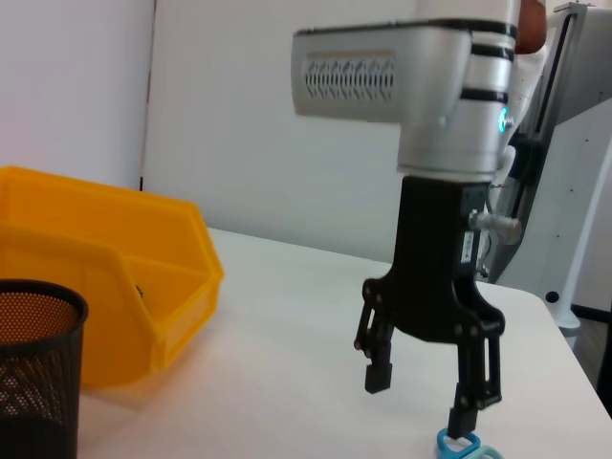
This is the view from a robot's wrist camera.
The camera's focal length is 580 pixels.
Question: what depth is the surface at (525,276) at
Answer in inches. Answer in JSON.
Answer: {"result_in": 78.9}

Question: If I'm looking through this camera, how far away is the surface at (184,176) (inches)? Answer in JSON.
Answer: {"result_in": 34.2}

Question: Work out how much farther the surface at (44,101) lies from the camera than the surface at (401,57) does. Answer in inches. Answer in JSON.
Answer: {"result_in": 13.1}

